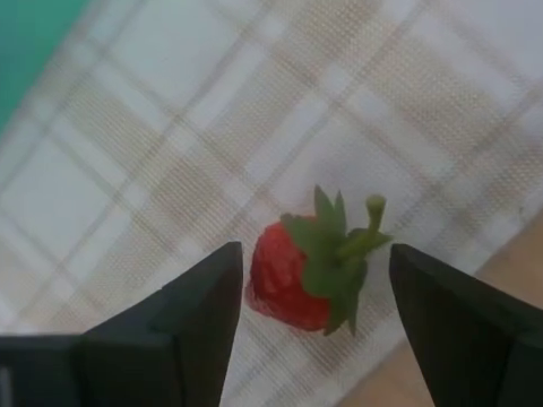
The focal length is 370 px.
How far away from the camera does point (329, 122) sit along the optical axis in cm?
11.8

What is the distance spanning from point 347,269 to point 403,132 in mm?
45

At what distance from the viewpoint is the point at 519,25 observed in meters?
0.103

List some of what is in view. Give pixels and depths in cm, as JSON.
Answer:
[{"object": "small strawberry", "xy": [306, 277], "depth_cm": 10.2}]

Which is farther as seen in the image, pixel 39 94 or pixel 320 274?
pixel 39 94

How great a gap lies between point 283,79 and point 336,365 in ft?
0.313

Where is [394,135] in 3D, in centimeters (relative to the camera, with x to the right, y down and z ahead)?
(3.8, -2.1, 11.3)

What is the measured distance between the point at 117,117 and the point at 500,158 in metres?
0.129

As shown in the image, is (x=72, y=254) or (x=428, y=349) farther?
(x=72, y=254)

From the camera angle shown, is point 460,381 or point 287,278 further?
point 287,278

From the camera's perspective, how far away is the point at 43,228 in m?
0.145

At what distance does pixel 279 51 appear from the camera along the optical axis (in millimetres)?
121

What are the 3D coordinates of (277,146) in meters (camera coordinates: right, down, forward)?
(0.002, -0.019, 0.122)

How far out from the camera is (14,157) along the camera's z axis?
14.7cm

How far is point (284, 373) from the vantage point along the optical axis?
0.122 meters

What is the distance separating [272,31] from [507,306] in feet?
0.342

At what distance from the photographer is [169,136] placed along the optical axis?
13.1 centimetres

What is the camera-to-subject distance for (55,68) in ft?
0.465
